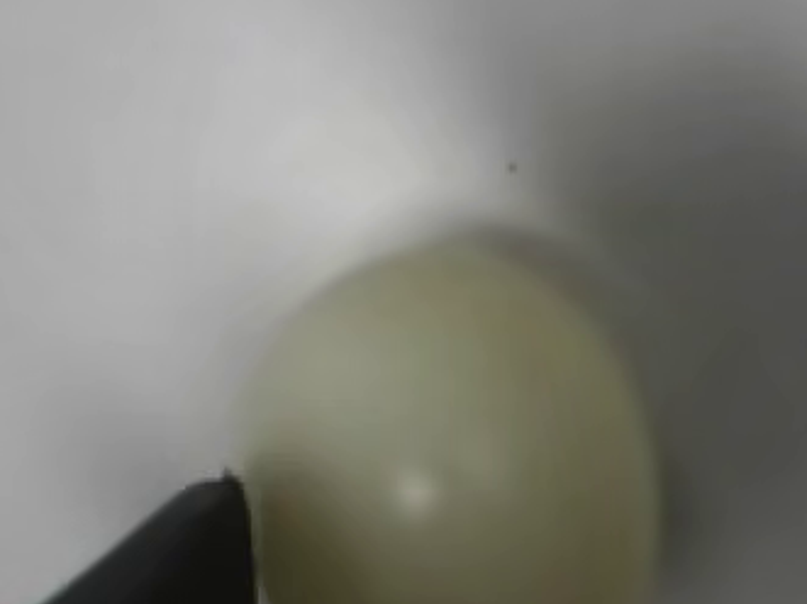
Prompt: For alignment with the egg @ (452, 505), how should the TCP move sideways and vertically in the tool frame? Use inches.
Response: 0.4 inches left, 0.1 inches up

